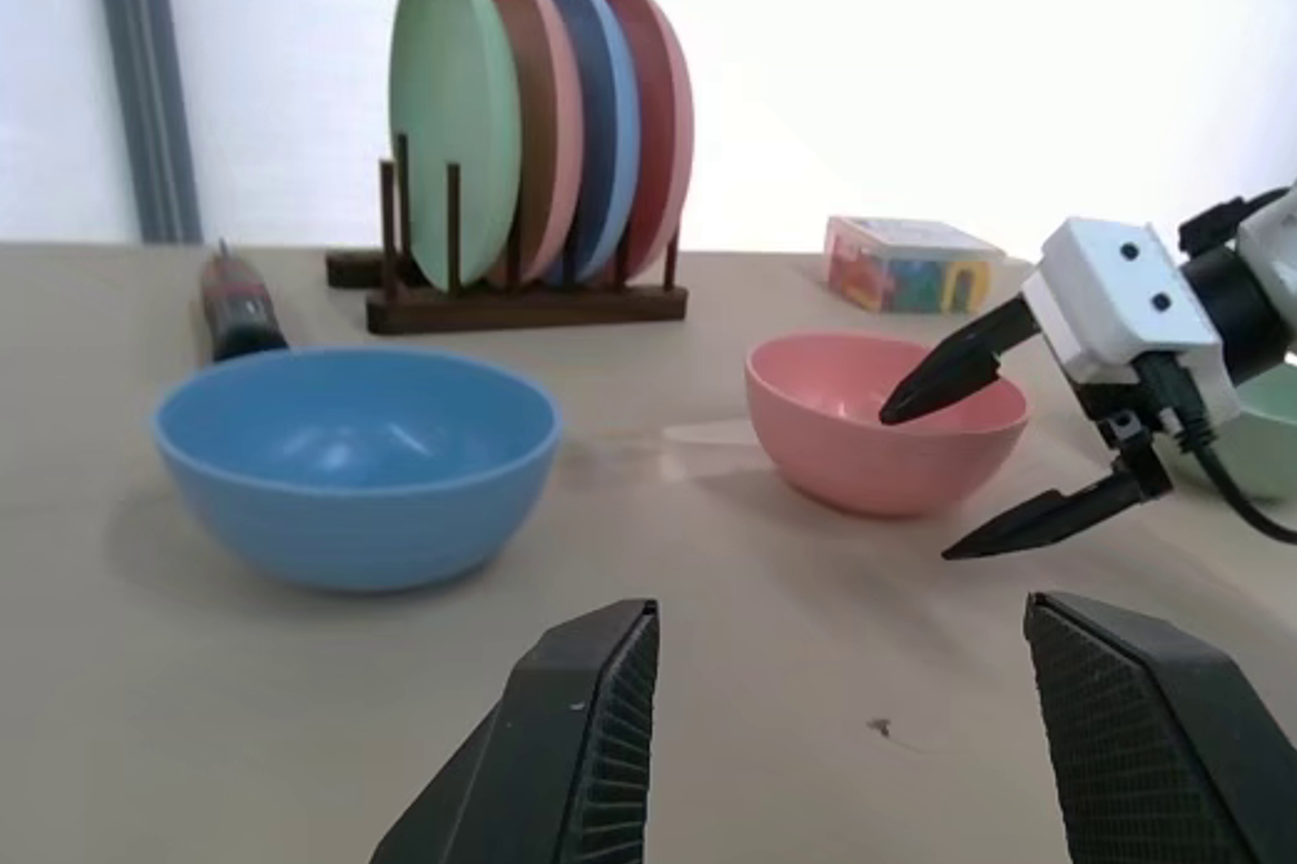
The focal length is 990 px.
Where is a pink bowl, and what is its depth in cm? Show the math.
Location: (802, 439)
Endpoints: (755, 425), (1024, 425)
Apparent span = 1024 − 755 = 269 px
Actual span ≈ 11.7 cm
Depth = focal length × actual span / apparent span = 990 × 11.7 / 269 = 43.1 cm
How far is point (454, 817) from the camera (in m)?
0.067
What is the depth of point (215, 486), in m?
0.314
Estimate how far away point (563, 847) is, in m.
0.064
